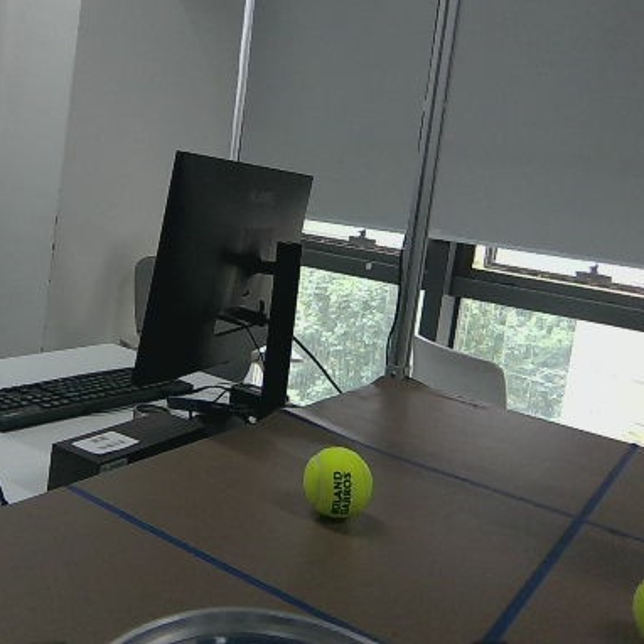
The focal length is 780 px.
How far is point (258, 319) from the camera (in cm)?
129.8
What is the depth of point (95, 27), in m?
2.453
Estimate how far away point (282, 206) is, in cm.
136.0
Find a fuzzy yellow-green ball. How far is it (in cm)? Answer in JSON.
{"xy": [338, 479], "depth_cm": 76.7}
